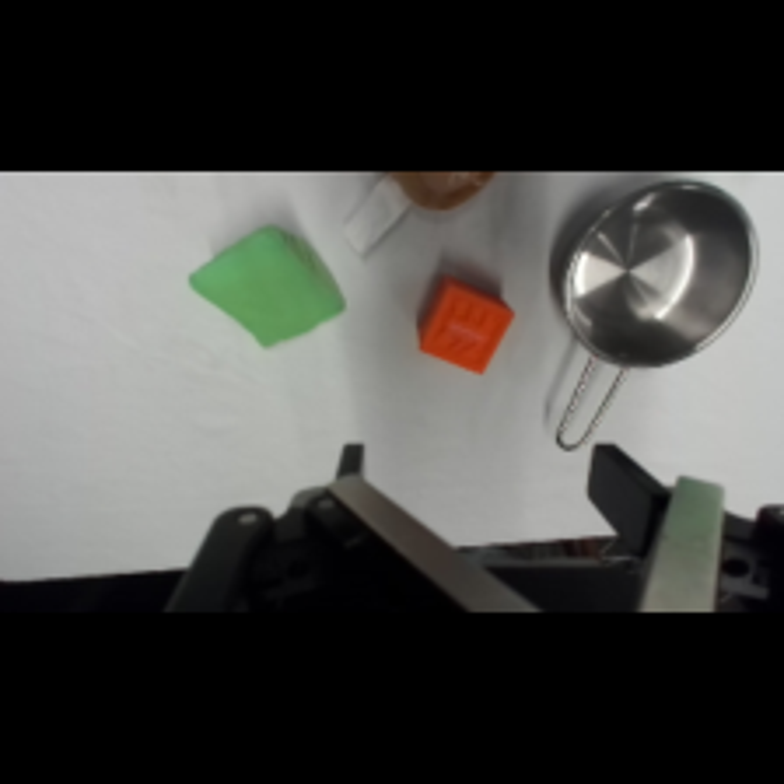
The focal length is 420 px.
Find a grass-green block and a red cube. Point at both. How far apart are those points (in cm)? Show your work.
Grass-green block: pixel (267, 285), depth: about 32.2 cm
Red cube: pixel (463, 323), depth: about 32.6 cm
Gap across the image: about 15.2 cm
Depth gap = 32.6 - 32.2 = 0.4 cm
Total distance = sqrt(gap across the image^2 + depth gap^2) = sqrt(15.2^2 + 0.4^2) = 15.2 cm
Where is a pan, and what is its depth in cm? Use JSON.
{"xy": [656, 267], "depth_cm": 35.0}
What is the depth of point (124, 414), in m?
0.43
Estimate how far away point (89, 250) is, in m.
0.36
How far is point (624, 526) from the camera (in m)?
0.12
